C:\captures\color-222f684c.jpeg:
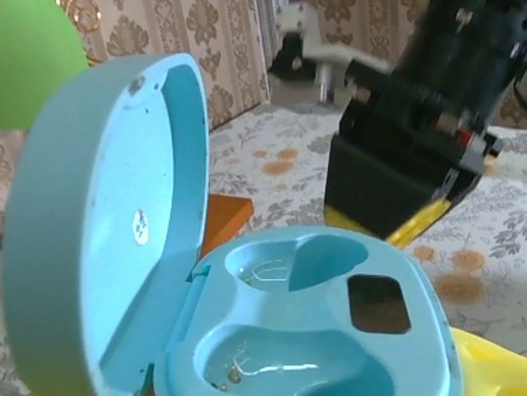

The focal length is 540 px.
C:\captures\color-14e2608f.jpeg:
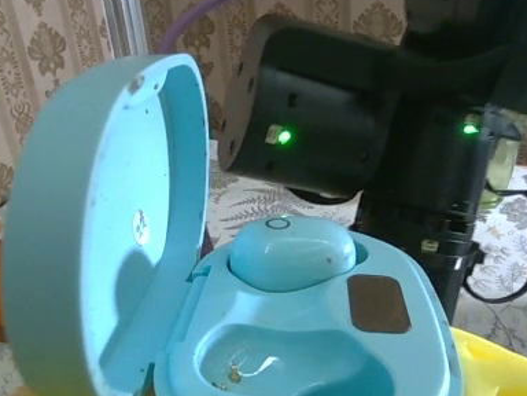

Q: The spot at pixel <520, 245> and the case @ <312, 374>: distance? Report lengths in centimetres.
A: 49.6 cm
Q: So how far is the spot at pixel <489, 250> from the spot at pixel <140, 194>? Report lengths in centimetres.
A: 47.5 cm
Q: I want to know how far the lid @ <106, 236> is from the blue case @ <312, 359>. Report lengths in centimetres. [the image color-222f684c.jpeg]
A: 3.3 cm
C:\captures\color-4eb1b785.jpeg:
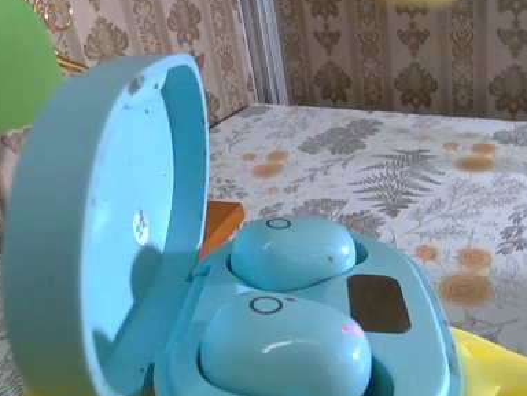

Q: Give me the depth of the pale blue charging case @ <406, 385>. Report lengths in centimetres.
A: 6.2 cm
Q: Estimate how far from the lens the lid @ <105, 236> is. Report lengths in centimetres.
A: 7.2 cm
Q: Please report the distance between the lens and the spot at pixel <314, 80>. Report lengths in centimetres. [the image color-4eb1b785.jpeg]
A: 87.3 cm
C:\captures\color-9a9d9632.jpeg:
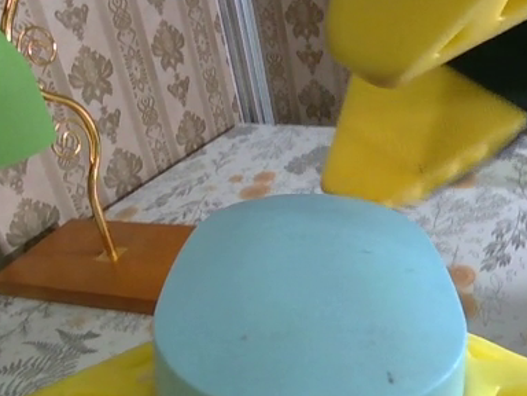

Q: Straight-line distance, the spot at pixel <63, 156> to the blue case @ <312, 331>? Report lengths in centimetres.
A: 63.7 cm
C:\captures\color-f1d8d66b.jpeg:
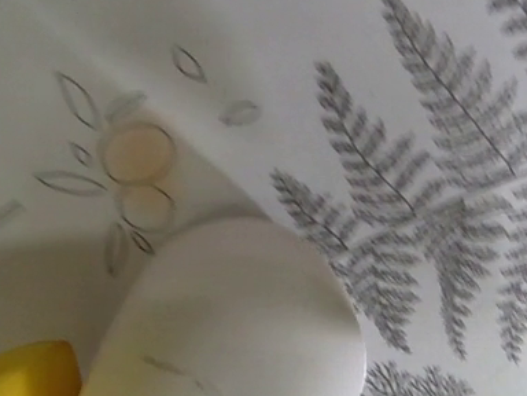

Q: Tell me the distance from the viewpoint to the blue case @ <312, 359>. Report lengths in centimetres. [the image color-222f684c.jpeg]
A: 7.2 cm
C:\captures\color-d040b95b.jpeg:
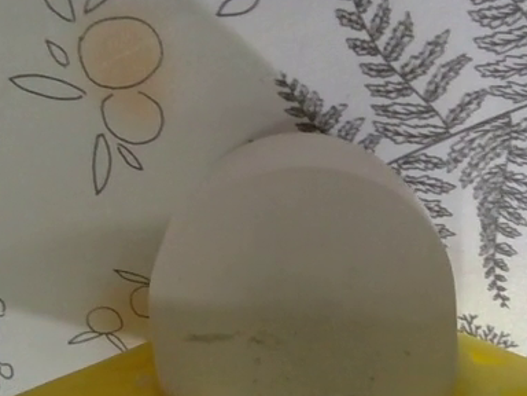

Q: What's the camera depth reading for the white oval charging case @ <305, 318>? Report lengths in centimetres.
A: 6.6 cm
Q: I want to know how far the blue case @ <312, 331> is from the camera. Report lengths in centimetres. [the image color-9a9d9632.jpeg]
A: 5.8 cm
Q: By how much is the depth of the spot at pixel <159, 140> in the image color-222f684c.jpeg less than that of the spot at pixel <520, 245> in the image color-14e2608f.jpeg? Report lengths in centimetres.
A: 41.1 cm
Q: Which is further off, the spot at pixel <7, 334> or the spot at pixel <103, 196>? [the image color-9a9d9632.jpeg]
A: the spot at pixel <103, 196>
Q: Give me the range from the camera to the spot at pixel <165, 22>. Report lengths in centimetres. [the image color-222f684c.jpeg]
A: 73.6 cm
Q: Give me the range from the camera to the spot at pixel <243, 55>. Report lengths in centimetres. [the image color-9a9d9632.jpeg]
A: 87.1 cm
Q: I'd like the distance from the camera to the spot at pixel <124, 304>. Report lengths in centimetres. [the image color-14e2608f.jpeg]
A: 7.9 cm
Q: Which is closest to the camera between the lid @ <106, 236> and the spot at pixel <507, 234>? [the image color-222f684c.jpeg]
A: the lid @ <106, 236>
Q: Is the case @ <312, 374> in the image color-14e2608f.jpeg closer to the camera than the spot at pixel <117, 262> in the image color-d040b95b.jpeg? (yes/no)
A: yes
